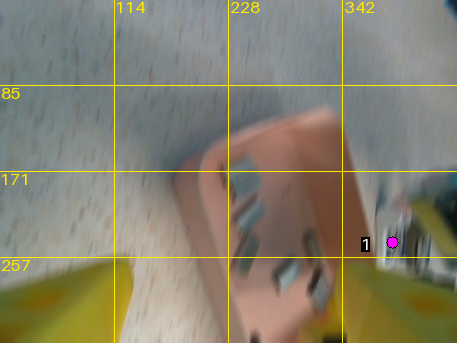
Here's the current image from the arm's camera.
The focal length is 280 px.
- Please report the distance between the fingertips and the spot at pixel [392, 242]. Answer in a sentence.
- The spot at pixel [392, 242] lies roughly 10.7 in from the fingertips.
